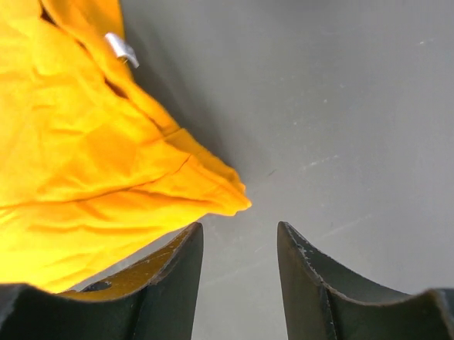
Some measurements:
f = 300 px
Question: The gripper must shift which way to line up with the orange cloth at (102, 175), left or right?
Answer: Easy: left.

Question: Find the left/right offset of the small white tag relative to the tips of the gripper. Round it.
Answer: Just about 7 cm left.

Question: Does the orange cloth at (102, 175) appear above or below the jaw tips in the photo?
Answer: In the photo, the orange cloth at (102, 175) is above the jaw tips.

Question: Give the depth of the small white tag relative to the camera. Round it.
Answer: I'd estimate 17 cm.

